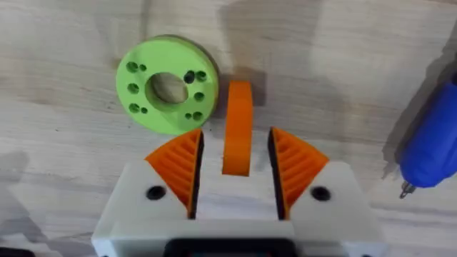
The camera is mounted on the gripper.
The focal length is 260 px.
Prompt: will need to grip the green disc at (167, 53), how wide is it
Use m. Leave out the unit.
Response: 0.086

